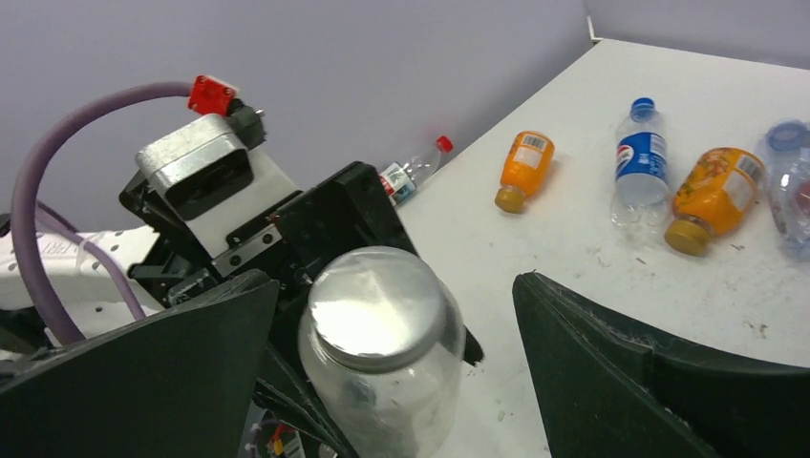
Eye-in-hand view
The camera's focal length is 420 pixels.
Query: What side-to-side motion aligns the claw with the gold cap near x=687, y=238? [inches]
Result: Maybe 12.1 in right.
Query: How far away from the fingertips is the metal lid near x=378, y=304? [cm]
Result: Around 1.5 cm, I'd say.
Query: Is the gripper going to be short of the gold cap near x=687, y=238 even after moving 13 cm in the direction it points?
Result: Yes.
